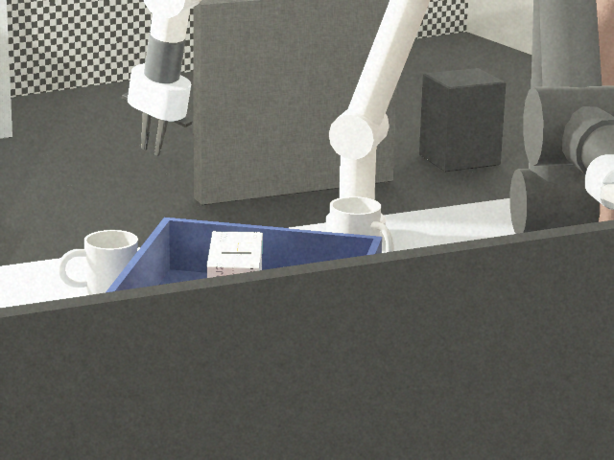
How far away from the viewer does pixel (x=359, y=246) sit? ~2.21 m
How far off is the mug seen at (x=101, y=260) from pixel (x=151, y=273)? ~0.07 m
checking depth order, pixel (x=181, y=203) or the mug seen at (x=101, y=260) nearer the camera? the mug seen at (x=101, y=260)
Depth comparison between pixel (x=164, y=249) and pixel (x=550, y=421): which is farther? pixel (x=164, y=249)
Under 4 m from the camera, pixel (x=151, y=273)? yes
How far is pixel (x=181, y=203) away from pixel (x=164, y=249)? ~2.44 m
Could you estimate how far pixel (x=371, y=128) is from the camera? ~2.30 m
Is it more than 5 m from the camera to pixel (x=346, y=154)? no
